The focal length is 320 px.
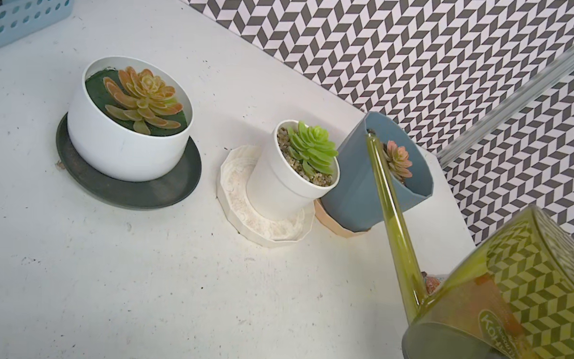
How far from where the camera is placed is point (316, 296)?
392mm

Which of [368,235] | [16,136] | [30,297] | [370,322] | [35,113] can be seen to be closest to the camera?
[30,297]

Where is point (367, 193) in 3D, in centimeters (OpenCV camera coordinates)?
(11.0, 1.8, 43.3)

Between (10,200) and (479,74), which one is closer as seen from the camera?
(10,200)

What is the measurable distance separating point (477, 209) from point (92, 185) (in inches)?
37.66

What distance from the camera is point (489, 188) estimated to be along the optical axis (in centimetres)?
90.0

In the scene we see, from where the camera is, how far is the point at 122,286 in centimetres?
27.1

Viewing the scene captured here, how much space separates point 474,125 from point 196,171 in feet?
2.886

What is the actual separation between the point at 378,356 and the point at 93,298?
12.84 inches

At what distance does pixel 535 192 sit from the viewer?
0.803 meters

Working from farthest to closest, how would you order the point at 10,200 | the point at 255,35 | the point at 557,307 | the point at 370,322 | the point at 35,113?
the point at 255,35, the point at 370,322, the point at 35,113, the point at 10,200, the point at 557,307

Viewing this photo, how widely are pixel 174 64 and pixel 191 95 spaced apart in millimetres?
56

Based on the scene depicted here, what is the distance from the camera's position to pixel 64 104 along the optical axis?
332mm

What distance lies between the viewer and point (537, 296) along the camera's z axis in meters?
0.220

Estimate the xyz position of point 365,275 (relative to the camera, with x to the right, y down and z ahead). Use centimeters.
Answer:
(11.7, 13.3, 46.9)

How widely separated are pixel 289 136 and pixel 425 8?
49.6 centimetres

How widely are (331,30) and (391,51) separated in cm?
15.3

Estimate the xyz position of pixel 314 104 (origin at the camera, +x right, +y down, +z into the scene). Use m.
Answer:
(0.060, -0.144, 0.663)

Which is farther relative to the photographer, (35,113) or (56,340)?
(35,113)

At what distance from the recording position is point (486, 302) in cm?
24.1

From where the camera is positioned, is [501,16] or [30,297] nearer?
[30,297]

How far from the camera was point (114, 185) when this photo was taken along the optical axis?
307 mm

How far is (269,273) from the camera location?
1.213ft
